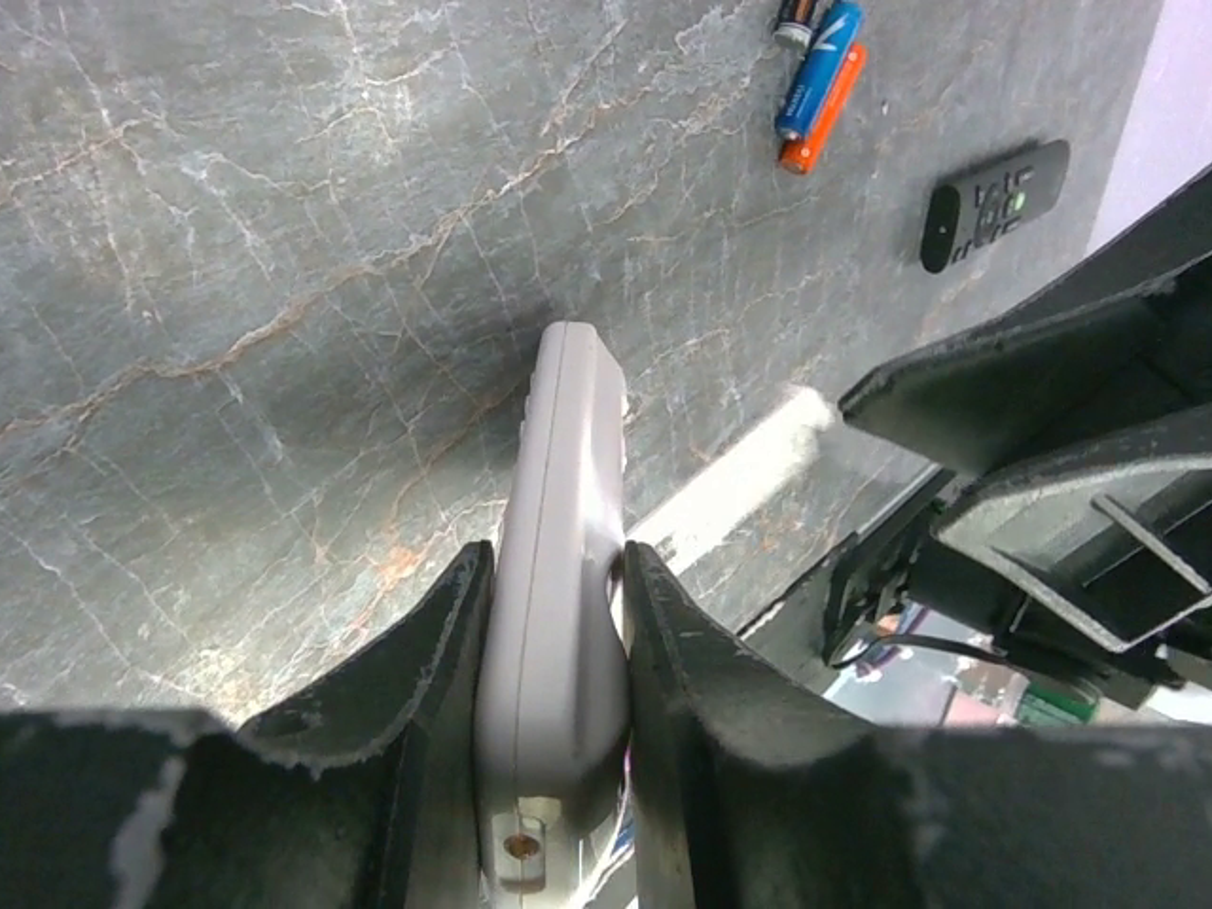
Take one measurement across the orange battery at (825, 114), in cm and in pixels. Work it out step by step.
Actual size ~ 4.6 cm
Endpoints: (789, 169), (867, 52)
Apparent size = sqrt((867 - 789)**2 + (169 - 52)**2) = 141 px
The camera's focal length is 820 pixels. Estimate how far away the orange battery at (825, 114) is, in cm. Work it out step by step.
Distance from the camera = focal length * actual size / apparent size = 820 * 4.6 / 141 = 26.8 cm
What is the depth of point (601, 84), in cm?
19.5
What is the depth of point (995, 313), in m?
0.496
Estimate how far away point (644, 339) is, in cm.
24.5
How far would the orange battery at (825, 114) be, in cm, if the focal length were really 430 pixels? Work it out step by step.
Distance from the camera = focal length * actual size / apparent size = 430 * 4.6 / 141 = 14.0 cm
